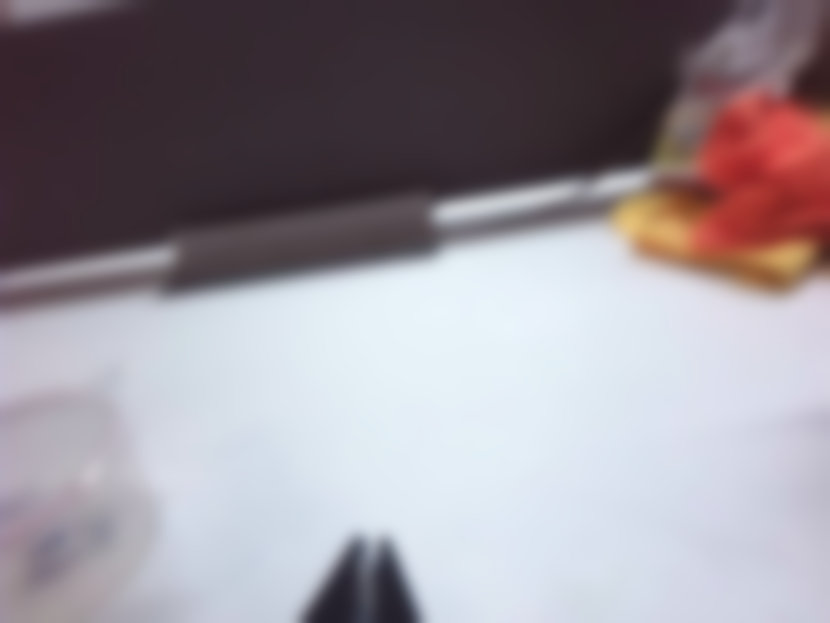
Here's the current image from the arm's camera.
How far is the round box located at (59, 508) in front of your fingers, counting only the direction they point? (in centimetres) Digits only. 14.7
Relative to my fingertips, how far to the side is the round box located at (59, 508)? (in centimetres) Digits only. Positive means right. -18.8
